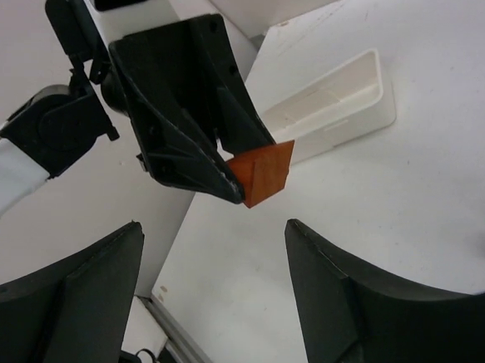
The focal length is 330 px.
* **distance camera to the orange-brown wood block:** 18 centimeters
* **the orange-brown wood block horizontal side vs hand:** right
